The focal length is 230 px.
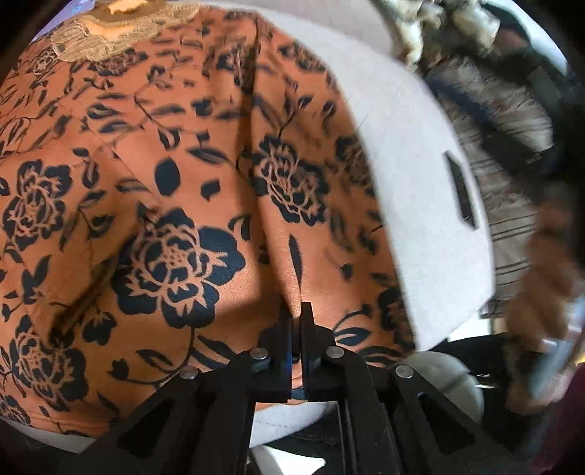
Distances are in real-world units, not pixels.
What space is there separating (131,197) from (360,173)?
0.645 ft

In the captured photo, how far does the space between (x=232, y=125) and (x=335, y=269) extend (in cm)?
13.6

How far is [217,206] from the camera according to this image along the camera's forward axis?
0.136 metres

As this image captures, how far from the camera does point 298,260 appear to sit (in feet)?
0.479

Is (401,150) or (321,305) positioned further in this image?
(401,150)

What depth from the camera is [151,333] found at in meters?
0.108

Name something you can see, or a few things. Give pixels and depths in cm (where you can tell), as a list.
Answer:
- lace neckline [109, 33]
- orange floral garment [175, 175]: 12.7 cm

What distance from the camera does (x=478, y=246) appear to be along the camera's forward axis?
0.344m

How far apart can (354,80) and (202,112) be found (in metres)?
0.263

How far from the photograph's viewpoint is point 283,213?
146 mm

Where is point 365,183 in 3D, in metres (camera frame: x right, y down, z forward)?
(0.072, -0.063, 0.205)

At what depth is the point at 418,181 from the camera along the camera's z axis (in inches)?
10.72

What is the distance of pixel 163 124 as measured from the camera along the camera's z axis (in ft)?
0.418

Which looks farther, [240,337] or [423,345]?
[423,345]

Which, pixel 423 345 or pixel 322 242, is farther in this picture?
pixel 423 345

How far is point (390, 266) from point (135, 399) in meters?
0.225

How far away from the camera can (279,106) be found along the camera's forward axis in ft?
0.544

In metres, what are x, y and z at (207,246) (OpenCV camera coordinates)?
(-0.051, -0.001, 0.130)
